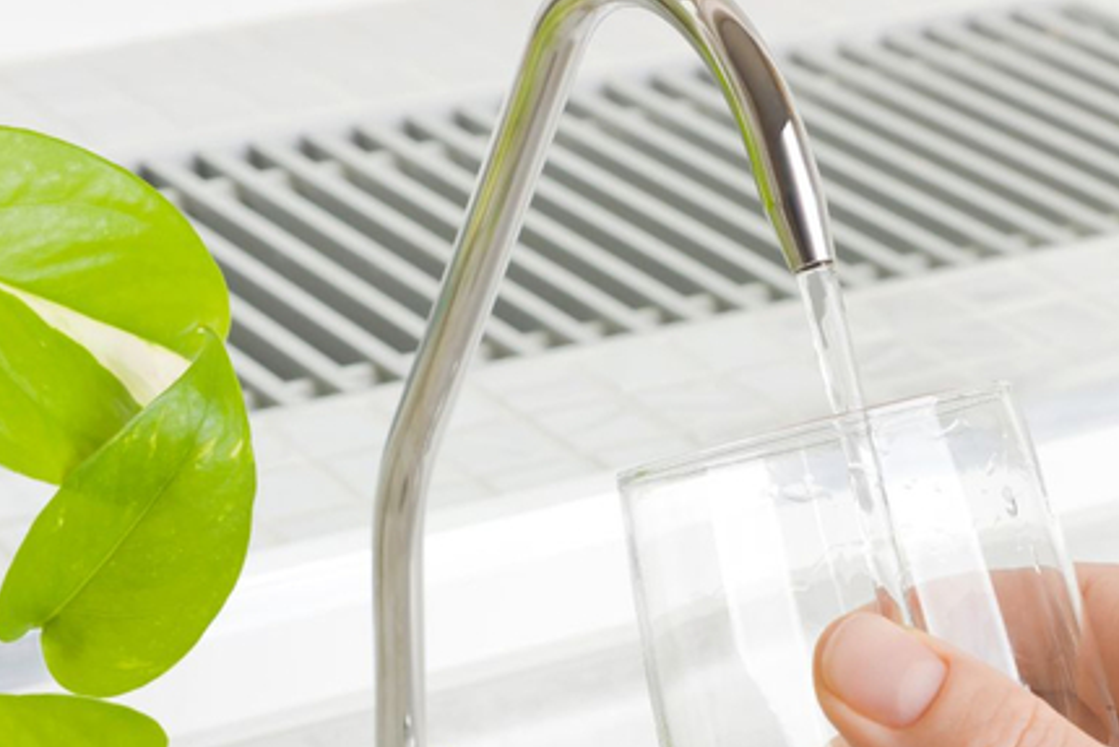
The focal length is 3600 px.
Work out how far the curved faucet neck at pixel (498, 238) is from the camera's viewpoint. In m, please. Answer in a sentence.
The curved faucet neck at pixel (498, 238) has a depth from the camera of 0.614 m.
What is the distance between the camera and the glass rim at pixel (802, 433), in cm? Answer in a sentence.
The glass rim at pixel (802, 433) sits 55.7 cm from the camera.
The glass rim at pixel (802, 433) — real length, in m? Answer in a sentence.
In the real world, the longest dimension of the glass rim at pixel (802, 433) is about 0.063 m.
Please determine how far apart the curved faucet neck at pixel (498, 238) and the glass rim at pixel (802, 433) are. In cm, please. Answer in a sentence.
The Euclidean distance from the curved faucet neck at pixel (498, 238) to the glass rim at pixel (802, 433) measures 8.3 cm.
